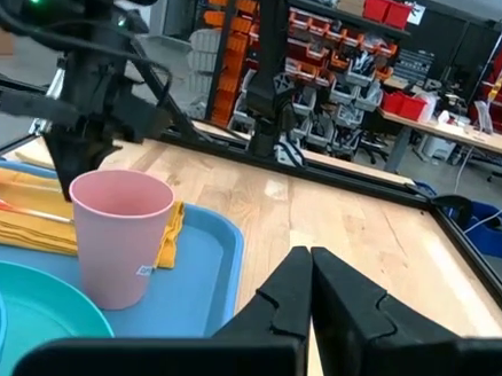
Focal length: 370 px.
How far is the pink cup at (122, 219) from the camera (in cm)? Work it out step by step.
Actual size ≈ 12.5 cm
Opposite edges: (122, 170), (122, 308)
Size in pixels = 308 - 170 = 138 px
Depth = focal length × actual size / size in pixels = 370 × 12.5 / 138 = 33.5 cm
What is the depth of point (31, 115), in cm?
30.0
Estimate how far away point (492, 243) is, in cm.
258.3
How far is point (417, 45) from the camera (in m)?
3.554
